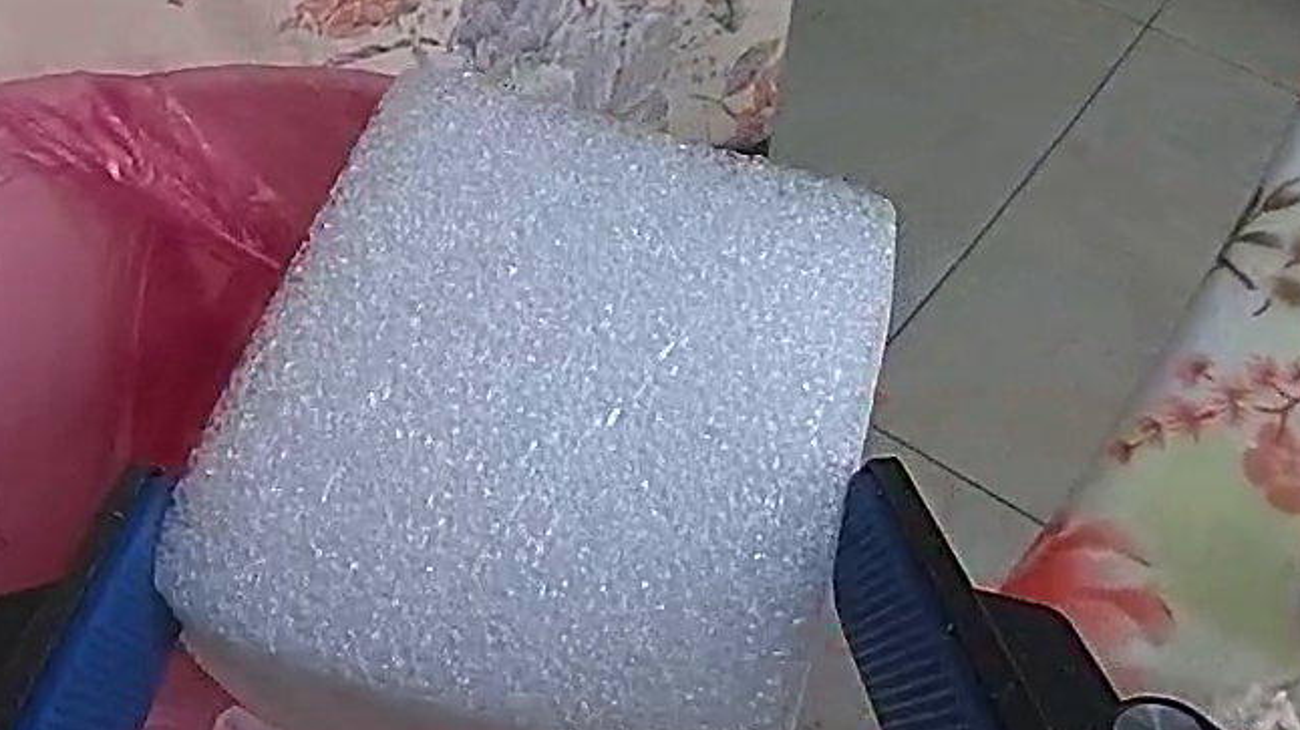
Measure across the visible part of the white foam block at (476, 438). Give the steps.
Actual size ≈ 5.9 cm
Edge pixels: (238, 370), (834, 540)
Apparent size = √((834 - 238)² + (540 - 370)²) = 620 px
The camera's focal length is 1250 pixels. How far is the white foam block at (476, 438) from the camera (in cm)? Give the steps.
Depth = focal length · actual size / apparent size = 1250 · 5.9 / 620 = 11.9 cm
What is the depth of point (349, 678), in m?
0.102
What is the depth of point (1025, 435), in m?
1.016
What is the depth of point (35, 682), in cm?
8.1
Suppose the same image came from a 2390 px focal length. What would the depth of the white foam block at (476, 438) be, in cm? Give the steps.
Depth = focal length · actual size / apparent size = 2390 · 5.9 / 620 = 22.7 cm
